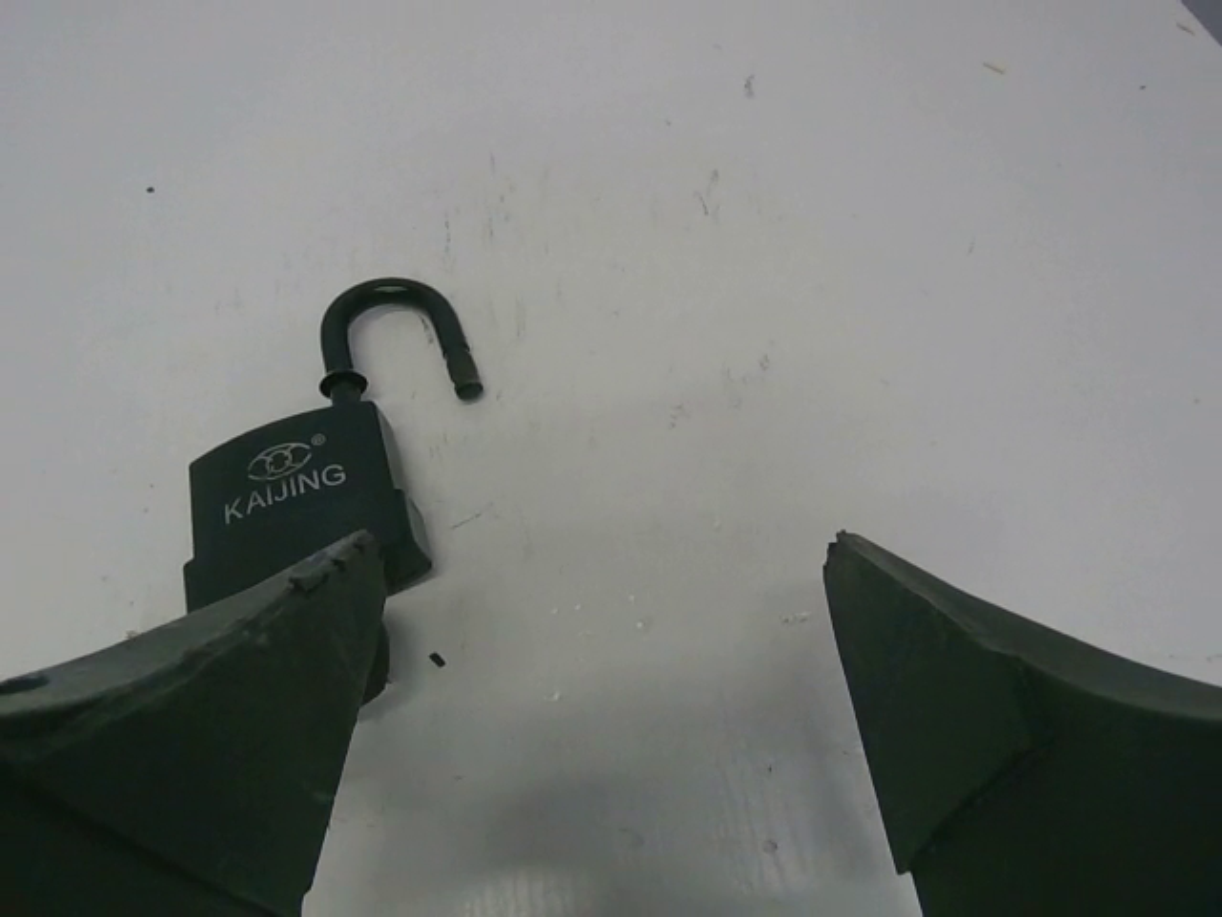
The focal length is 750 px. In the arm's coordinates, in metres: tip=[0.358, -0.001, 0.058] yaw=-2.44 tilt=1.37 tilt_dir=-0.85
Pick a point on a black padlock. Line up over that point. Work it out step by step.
Black padlock: at (308, 478)
Spot straight below the gripper: (626, 615)
Error right in the picture ~ -0.078 m
Error up in the picture ~ 0.029 m
Picture right, in the arm's axes = (cos(yaw), sin(yaw)) = (cos(-2.44), sin(-2.44)) = (-0.764, -0.645)
Picture up, in the arm's axes = (-sin(yaw), cos(yaw)) = (0.645, -0.764)
Move = error right * picture right + error up * picture up = -0.078 * (-0.764, -0.645) + 0.029 * (0.645, -0.764) = (0.078, 0.028) m
New position = tip + move = (0.358, -0.001) + (0.078, 0.028) = (0.436, 0.027) m
Length of the move = sqrt(0.078**2 + 0.028**2) = 0.083 m
Lined up already (within 0.02 m)? 0.083 >= 0.02, so no
